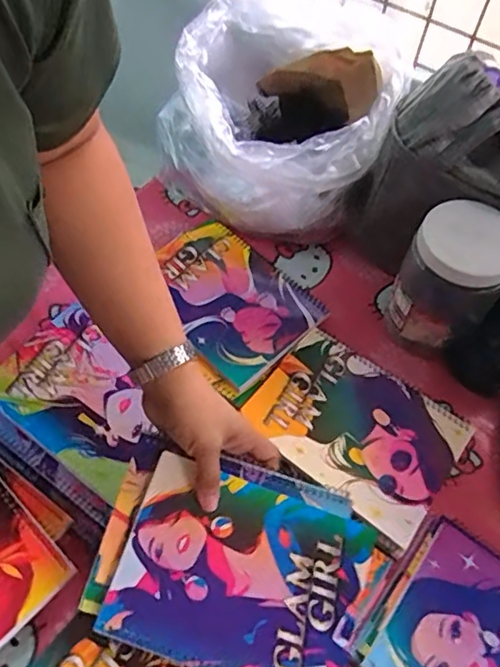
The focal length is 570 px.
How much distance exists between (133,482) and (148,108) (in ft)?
1.973

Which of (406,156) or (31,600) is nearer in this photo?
(31,600)

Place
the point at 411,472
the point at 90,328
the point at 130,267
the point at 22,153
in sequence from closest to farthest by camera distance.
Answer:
the point at 22,153, the point at 130,267, the point at 411,472, the point at 90,328

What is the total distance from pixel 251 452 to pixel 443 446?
20.3cm

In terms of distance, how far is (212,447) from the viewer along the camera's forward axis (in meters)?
0.467

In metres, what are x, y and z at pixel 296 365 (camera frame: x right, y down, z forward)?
(0.050, 0.035, 0.607)

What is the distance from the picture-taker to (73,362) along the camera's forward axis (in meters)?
0.597

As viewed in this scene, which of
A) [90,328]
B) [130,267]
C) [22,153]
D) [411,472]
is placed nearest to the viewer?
[22,153]

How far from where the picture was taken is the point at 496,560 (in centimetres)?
52.4

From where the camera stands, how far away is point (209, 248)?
68.7cm

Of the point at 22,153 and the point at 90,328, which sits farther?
the point at 90,328

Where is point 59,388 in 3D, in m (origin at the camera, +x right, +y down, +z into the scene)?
(-0.194, 0.056, 0.579)

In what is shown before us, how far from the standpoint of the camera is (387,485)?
0.547 m

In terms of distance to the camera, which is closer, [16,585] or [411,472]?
[16,585]

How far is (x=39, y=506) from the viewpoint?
52.5cm

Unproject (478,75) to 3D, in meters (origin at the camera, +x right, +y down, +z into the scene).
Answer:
(0.209, -0.236, 0.516)

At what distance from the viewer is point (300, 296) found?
65.5 cm

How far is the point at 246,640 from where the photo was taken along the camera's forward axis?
1.502 feet

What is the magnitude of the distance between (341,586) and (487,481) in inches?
7.84

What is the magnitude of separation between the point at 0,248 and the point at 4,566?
323mm

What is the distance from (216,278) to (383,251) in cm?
19.8

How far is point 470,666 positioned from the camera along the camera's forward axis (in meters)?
0.478

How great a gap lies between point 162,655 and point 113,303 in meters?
0.282
